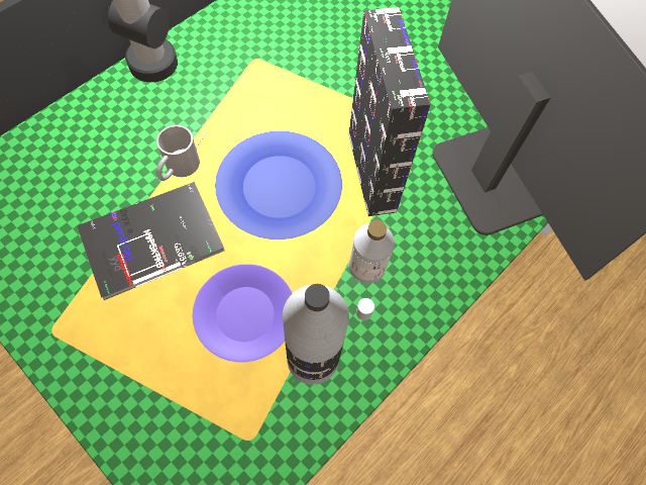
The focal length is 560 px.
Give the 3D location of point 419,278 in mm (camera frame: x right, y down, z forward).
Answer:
(176, 66, 1014)

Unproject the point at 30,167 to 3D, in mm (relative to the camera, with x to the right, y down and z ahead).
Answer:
(-567, -146, 1088)

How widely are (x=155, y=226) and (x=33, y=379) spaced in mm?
321

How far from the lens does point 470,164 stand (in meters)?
1.113

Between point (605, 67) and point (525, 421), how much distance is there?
1.182m

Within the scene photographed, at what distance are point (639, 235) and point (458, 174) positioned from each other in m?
0.396

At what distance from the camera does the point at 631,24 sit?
119.4 cm

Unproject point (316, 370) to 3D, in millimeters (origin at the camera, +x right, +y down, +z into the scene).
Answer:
(-10, 190, 828)

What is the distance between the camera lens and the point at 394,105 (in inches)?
30.66

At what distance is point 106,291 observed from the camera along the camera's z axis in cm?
96.8

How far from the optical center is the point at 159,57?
1.163 m

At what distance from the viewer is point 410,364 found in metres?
0.946

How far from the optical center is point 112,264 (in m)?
0.990

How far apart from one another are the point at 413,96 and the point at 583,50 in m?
0.236

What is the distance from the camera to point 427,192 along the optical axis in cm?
109.3

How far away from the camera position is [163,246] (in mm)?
1008

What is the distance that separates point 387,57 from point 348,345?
472mm
